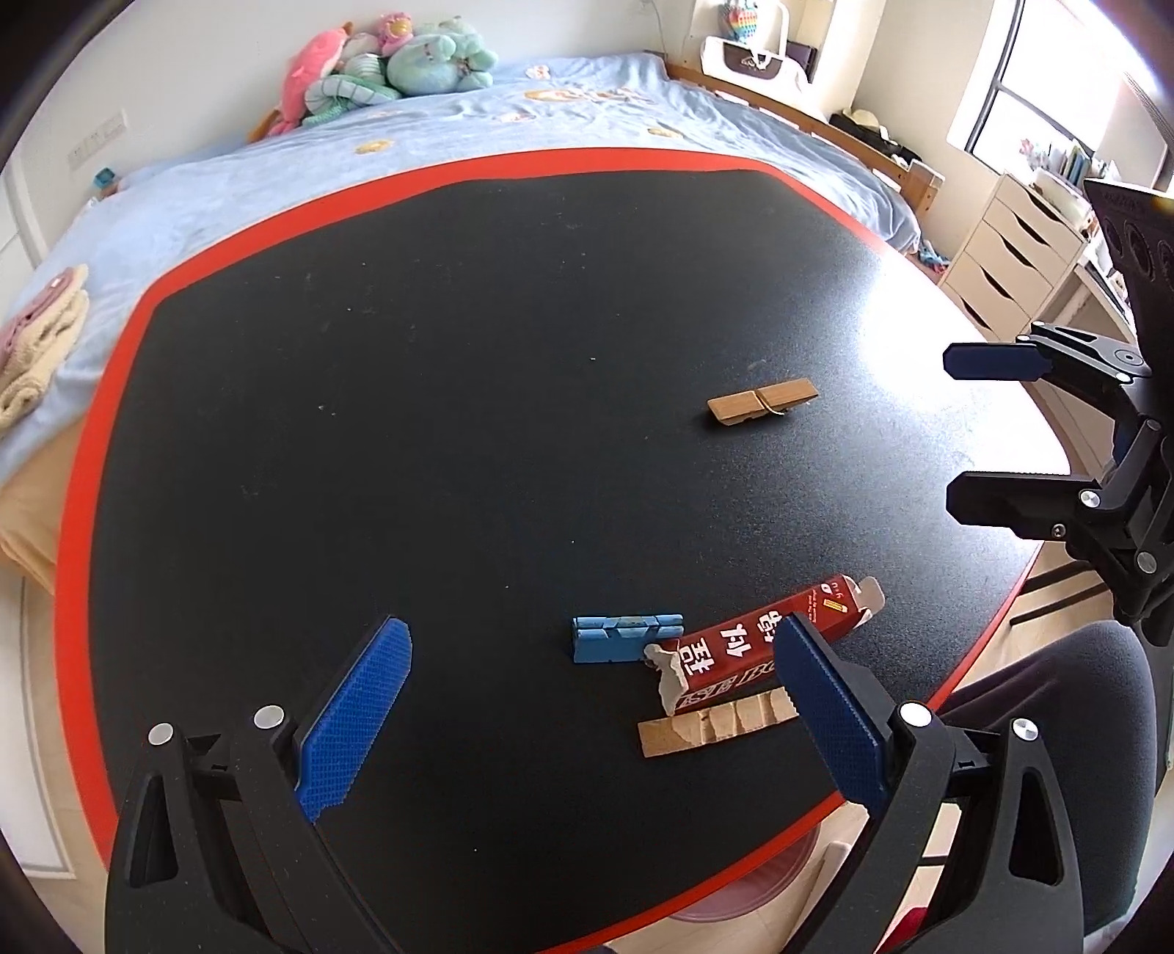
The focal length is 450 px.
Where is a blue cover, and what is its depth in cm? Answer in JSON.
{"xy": [513, 124], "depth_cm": 58.6}
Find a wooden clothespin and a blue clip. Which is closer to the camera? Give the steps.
Wooden clothespin: pixel (761, 400), depth ≈ 19.2 cm
Blue clip: pixel (624, 637), depth ≈ 12.7 cm
Comparison: 12.7 < 19.2
Closer: blue clip
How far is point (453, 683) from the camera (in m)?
0.130
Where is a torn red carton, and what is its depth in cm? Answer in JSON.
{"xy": [748, 646], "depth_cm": 13.0}
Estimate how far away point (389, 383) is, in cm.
18.6
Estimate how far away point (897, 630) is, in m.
0.152
